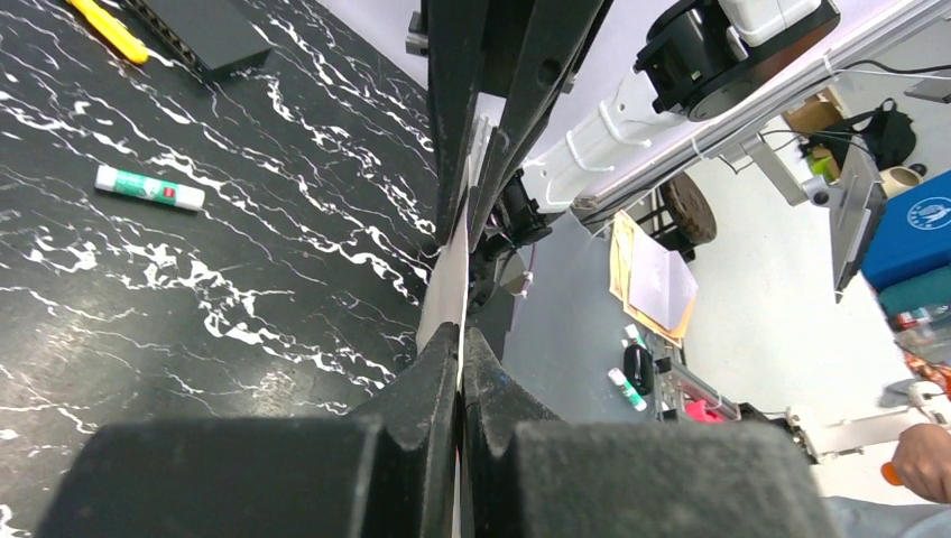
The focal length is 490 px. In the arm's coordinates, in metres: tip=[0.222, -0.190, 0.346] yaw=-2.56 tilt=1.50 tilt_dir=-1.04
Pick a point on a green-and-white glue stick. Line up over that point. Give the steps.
Green-and-white glue stick: at (120, 182)
Spot straight below the gripper: (179, 491)
Offset right in the picture ≈ -0.125 m
Offset up in the picture ≈ 0.226 m
Picture right, in the arm's axes = (cos(yaw), sin(yaw)) = (cos(-2.56), sin(-2.56)) = (-0.836, -0.549)
Picture up, in the arm's axes = (-sin(yaw), cos(yaw)) = (0.549, -0.836)
Move = offset right × picture right + offset up × picture up = -0.125 × (-0.836, -0.549) + 0.226 × (0.549, -0.836) = (0.229, -0.120) m
New position = tip + move = (0.222, -0.190) + (0.229, -0.120) = (0.451, -0.310) m
Distance to move = √(0.229² + (-0.120)²) = 0.259 m
Lined up to begin with (within 0.02 m)? 0.259 ≥ 0.02, so no
